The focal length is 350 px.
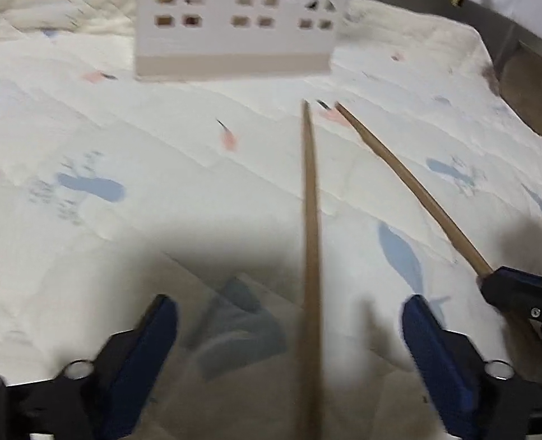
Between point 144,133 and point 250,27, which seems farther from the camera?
point 250,27

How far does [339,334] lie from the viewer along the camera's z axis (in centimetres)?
14.4

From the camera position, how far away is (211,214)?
17.8 centimetres

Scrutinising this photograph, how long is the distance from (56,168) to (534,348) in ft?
0.99

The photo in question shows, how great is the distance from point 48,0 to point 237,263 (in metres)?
0.32

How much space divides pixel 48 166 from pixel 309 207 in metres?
0.16

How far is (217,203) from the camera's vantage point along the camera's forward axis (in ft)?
0.60

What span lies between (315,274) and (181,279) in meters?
0.06

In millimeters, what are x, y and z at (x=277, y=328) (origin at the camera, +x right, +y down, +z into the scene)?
(3, 46, 142)

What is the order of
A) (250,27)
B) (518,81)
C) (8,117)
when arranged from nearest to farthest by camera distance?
1. (8,117)
2. (250,27)
3. (518,81)

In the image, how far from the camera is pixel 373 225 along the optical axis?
19.1cm

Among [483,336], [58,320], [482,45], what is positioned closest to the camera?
[58,320]

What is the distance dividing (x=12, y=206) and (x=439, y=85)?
448 millimetres

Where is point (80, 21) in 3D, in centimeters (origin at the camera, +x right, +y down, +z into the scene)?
(-19.4, -19.5, 26.6)

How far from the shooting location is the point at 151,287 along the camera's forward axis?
0.475 ft

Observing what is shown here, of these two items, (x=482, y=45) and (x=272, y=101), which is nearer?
(x=272, y=101)

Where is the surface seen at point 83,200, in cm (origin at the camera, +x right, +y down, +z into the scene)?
(-10.2, -1.0, 16.8)

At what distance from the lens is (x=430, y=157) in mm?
251

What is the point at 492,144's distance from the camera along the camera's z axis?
29.6 centimetres

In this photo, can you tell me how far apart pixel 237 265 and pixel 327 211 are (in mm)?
63

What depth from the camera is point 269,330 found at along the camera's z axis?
141mm

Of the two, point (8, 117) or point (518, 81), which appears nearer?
point (8, 117)

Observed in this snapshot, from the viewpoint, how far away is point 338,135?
247mm
